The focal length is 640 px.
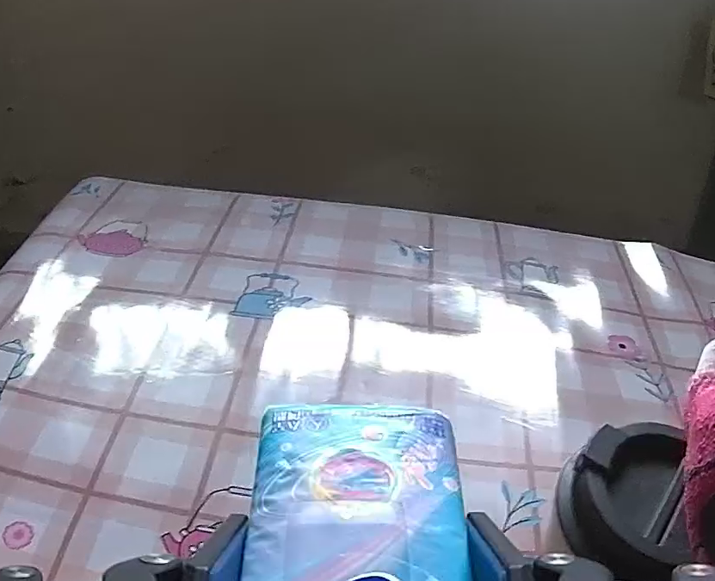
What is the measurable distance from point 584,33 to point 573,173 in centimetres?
29.0

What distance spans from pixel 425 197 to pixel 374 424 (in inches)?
44.58

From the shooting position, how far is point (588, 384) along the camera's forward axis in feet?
1.51

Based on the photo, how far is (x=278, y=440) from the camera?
0.15m

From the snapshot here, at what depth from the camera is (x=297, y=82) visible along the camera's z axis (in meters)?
1.13

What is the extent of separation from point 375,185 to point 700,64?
708 mm

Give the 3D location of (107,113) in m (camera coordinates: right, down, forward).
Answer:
(-0.469, -0.348, 1.128)

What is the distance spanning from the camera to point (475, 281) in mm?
561

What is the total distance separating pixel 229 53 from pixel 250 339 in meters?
0.79

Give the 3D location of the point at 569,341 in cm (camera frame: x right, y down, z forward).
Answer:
(17.2, 3.8, 50.2)

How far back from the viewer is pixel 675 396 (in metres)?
0.46

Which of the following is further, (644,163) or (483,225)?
(644,163)

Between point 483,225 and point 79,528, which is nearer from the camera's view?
point 79,528

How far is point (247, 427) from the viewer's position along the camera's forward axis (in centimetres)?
40.0

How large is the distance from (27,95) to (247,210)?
0.76 metres

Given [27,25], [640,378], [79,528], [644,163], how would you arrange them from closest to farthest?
[79,528]
[640,378]
[27,25]
[644,163]

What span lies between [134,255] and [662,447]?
1.516 ft

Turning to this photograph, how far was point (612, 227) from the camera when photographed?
1.31 m

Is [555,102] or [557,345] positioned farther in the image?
[555,102]

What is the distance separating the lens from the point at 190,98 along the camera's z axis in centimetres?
112.8

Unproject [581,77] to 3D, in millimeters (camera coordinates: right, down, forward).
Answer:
(418, -415, 1130)

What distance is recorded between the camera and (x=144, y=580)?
91 mm

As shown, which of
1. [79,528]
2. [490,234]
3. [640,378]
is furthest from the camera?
[490,234]
